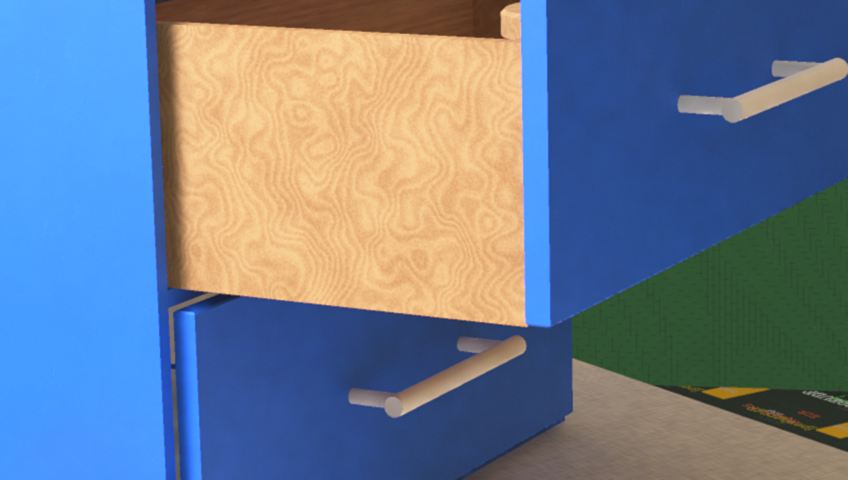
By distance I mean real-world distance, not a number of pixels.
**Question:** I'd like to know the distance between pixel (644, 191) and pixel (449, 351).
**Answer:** I get 27 centimeters.

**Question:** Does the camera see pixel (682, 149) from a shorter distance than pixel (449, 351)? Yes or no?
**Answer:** Yes

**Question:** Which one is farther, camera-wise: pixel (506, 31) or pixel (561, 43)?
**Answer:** Farther: pixel (506, 31)

